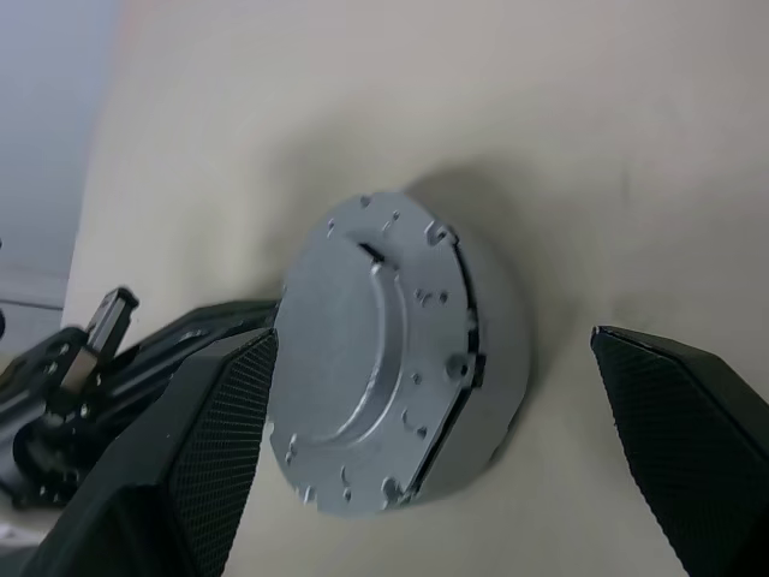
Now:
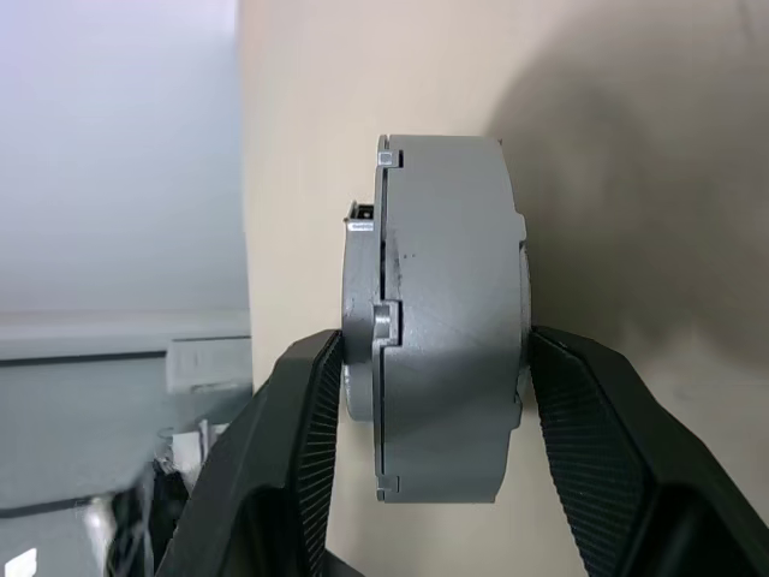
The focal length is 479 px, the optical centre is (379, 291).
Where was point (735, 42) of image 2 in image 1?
[612, 196]
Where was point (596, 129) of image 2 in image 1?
[499, 222]
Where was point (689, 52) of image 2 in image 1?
[579, 189]
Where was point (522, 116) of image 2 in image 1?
[436, 188]
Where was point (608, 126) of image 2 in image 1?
[509, 223]
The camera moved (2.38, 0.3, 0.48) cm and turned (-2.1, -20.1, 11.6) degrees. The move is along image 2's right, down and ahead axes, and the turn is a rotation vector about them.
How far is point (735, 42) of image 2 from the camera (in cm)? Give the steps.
Same point in image 1: (612, 196)
Lens distortion: small
Without the rotation = (612, 196) rotated by (2.1, 20.1, -11.6) degrees = (842, 69)
Disparity in x = 842 − 735 = 107 px
Pixels from centre = 842 − 379 = 463 px
Depth = (focal length × move right − pixels from centre × move ahead) / disparity = (479 × 2.38 − 463 × 0.48) / 107 = (1140.02 − 222.24) / 107 = 917.78 / 107 = 8.6 cm
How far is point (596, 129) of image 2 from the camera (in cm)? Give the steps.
Same point in image 1: (499, 222)
Lens distortion: small
Without the rotation = (499, 222) rotated by (2.1, 20.1, -11.6) degrees = (682, 145)
Disparity in x = 682 − 596 = 86 px
Pixels from centre = 682 − 379 = 303 px
Depth = (focal length × move right − pixels from centre × move ahead) / disparity = (479 × 2.38 − 303 × 0.48) / 86 = (1140.02 − 145.44) / 86 = 994.58 / 86 = 11.6 cm
